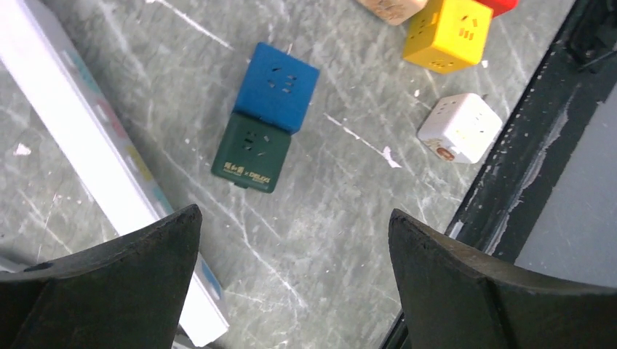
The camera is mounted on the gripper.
<question>Splitting the picture with one vertical line so the white plug at (461, 127) and the dark green plastic cube socket at (253, 147) land on different sides, which side gets the dark green plastic cube socket at (253, 147): right or left?</question>
<answer>left</answer>
<question>Suppose someone insists the white power strip at (39, 56) is not farther from the camera than the white plug at (461, 127). Are they right or wrong?</question>
<answer>right</answer>
<question>After img = np.flipud(img), which side of the white plug at (461, 127) is the white power strip at (39, 56) on, left or right?</question>
<answer>left</answer>
<question>Which appears later when sweeping across the photo from right to left, the yellow socket cube at (448, 28) or the white power strip at (39, 56)?</question>
<answer>the white power strip</answer>
<question>Suppose the dark green plastic cube socket at (253, 147) leans over sideways onto the yellow socket cube at (448, 28). Which side of the dark green plastic cube socket at (253, 147) should be propped, right or left, camera's view?</question>
<answer>right</answer>
<question>If someone denied that the white power strip at (39, 56) is nearer the camera than the yellow socket cube at (448, 28), would they be wrong or right?</question>
<answer>wrong</answer>
